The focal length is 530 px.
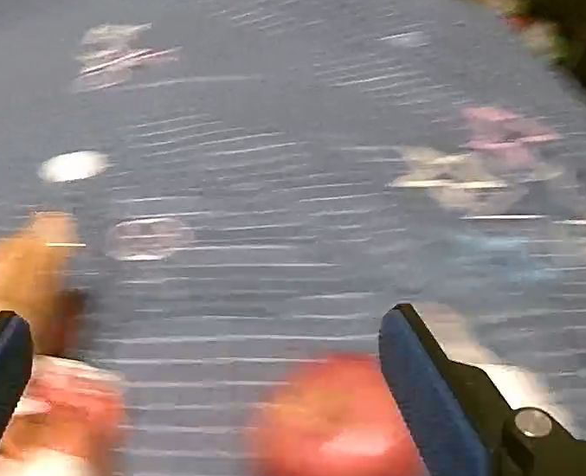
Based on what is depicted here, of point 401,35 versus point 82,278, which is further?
point 401,35

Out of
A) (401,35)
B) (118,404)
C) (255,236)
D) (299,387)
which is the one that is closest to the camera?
(299,387)

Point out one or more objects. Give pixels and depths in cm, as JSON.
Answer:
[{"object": "blue star-patterned bedspread", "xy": [247, 97], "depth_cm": 47.4}, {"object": "red apple-like ball", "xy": [333, 452], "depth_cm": 19.5}]

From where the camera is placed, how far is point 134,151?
408 millimetres

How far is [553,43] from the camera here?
46.20 inches

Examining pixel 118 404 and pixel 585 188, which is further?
pixel 585 188

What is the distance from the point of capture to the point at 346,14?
622mm

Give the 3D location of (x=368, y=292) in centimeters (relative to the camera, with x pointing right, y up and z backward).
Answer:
(4.5, -3.3, -31.5)

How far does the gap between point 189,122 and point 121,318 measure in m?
0.210

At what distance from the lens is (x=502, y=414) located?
0.085m

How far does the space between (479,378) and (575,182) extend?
375 millimetres

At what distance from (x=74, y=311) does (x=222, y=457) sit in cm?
12.2

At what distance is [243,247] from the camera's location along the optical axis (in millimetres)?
338

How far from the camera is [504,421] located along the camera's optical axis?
0.272 ft

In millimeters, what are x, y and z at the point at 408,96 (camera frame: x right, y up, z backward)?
(112, 130, -483)

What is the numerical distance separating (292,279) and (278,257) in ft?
0.065

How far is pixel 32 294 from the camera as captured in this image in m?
0.229

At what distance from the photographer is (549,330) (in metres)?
0.292
